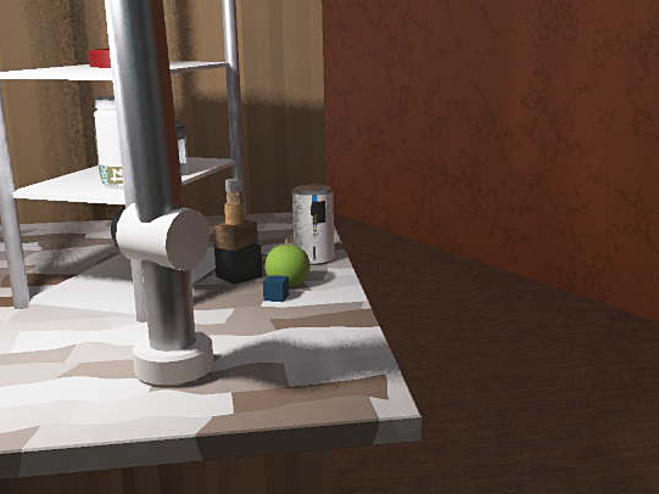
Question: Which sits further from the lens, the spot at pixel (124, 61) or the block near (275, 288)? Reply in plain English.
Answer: In this photo, of the block near (275, 288) and the spot at pixel (124, 61), the more distant one is the block near (275, 288).

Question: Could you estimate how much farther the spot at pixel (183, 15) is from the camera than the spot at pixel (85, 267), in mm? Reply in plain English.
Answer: Relative to the spot at pixel (85, 267), the spot at pixel (183, 15) is further back by 319mm.

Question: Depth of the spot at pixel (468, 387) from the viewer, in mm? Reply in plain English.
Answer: Relative to the camera, the spot at pixel (468, 387) sits at a depth of 2686mm.

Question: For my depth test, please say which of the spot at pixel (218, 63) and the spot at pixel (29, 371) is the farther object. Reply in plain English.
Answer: Given the spot at pixel (218, 63) and the spot at pixel (29, 371), the farther one from the lens is the spot at pixel (218, 63).

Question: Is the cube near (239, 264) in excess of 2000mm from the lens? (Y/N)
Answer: N

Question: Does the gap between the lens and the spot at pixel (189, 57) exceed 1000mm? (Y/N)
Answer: Y

